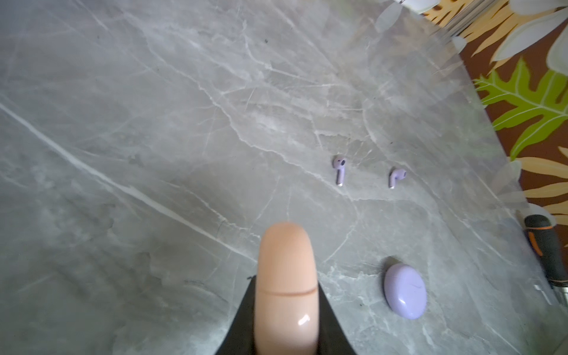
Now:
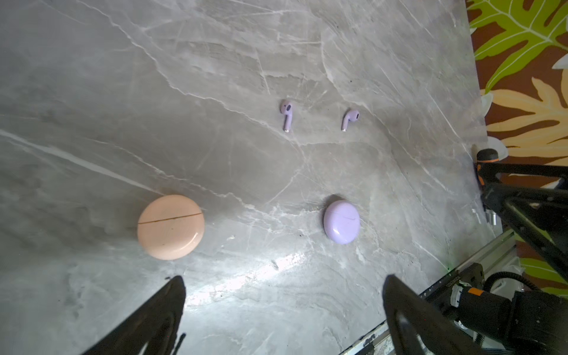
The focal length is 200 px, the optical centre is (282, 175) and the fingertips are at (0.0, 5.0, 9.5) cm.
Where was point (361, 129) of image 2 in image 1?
[406, 187]
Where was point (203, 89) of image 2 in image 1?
[266, 143]
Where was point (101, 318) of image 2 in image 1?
out of view
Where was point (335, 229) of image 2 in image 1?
[401, 299]
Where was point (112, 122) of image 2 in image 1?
[187, 168]
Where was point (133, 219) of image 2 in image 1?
[191, 270]
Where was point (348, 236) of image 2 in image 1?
[416, 309]
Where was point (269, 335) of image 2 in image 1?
out of view
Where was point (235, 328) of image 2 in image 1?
out of view
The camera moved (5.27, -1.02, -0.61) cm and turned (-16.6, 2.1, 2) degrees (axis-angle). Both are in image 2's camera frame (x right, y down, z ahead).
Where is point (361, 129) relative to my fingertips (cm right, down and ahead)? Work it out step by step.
In image 1: (406, 187)
Lens distortion: small
With the camera's turn undone = (406, 187) rotated by (16.6, -2.1, -2) degrees = (399, 124)
Parallax in x = 399 - 361 = 38 px
Pixels from centre = 399 - 282 = 117 px
Depth = (focal length × move right - pixels from centre × move ahead) / parallax = (200 × 5.27 - 117 × (-0.61)) / 38 = (1054 - (-71.37)) / 38 = 1125.37 / 38 = 29.6 cm
Right of the camera ≈ 11.6 cm
Down from the camera ≈ -6.4 cm
Offset = (right, down, depth) - fingertips = (11.6, -6.4, 29.6) - (0.0, 5.0, 9.5) = (11.6, -11.4, 20.1) cm
Would closing now pinch that exact spot? no
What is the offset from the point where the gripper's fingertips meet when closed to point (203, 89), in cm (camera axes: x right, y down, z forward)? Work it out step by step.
In image 1: (266, 143)
Lens distortion: small
With the camera's turn undone = (266, 143) rotated by (16.6, -2.1, -2) degrees = (254, 79)
Parallax in x = 254 - 203 = 51 px
Pixels from centre = 254 - 282 = -28 px
Depth = (focal length × move right - pixels from centre × move ahead) / parallax = (200 × 5.27 - (-28) × (-0.61)) / 51 = (1054 - 17.08) / 51 = 1036.92 / 51 = 20.3 cm
Right of the camera ≈ -8.0 cm
Down from the camera ≈ -8.2 cm
Offset = (right, down, depth) - fingertips = (-8.0, -8.2, 20.3) - (0.0, 5.0, 9.5) = (-8.0, -13.2, 10.8) cm
Would closing now pinch that exact spot? no
